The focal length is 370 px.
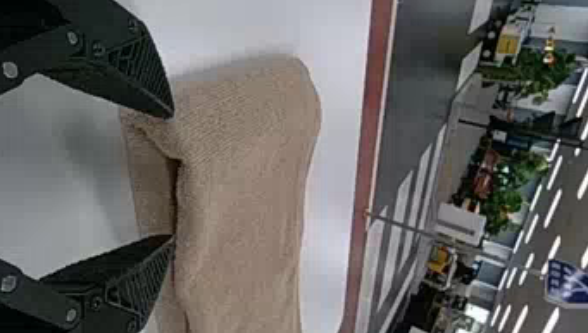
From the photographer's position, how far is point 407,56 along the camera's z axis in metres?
3.423

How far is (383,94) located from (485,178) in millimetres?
9789

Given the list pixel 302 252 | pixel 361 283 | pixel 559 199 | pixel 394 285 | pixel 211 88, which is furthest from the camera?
pixel 559 199

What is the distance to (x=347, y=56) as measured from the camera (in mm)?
425

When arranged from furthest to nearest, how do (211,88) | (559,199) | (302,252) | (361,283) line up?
(559,199) → (361,283) → (302,252) → (211,88)

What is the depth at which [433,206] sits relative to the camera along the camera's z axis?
24.573 feet

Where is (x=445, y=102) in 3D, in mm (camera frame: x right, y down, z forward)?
(2401, -1008, 5836)

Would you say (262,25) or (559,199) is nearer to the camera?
(262,25)

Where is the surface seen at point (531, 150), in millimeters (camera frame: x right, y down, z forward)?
(8285, -541, 12642)

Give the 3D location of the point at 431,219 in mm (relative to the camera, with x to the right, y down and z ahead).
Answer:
(2829, 1098, 7522)

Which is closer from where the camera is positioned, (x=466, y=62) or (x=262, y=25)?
(x=262, y=25)

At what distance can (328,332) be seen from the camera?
2.159ft

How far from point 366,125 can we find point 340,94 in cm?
256.5

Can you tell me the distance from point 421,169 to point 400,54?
2710 millimetres

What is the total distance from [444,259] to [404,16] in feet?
22.340

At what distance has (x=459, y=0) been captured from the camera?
4725mm

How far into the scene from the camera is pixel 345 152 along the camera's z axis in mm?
502

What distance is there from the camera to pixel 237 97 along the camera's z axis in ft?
0.832

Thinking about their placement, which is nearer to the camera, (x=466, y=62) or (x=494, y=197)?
(x=466, y=62)

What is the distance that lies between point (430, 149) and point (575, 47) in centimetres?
1076.1

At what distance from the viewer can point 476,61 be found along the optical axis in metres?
7.719

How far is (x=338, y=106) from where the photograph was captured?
0.444m

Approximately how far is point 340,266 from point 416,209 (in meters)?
5.758
